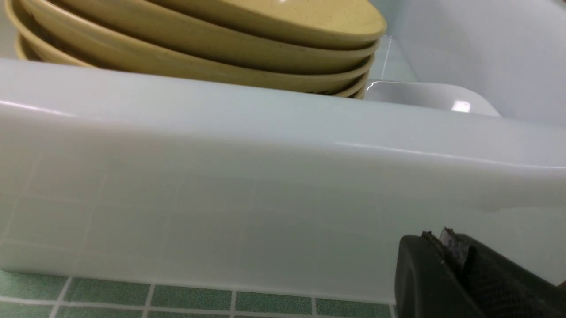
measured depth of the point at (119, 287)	222 mm.
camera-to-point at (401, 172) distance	126 mm.
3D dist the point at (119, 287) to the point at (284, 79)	148 mm.
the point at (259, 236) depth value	165 mm.
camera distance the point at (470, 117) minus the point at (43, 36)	-35 mm.
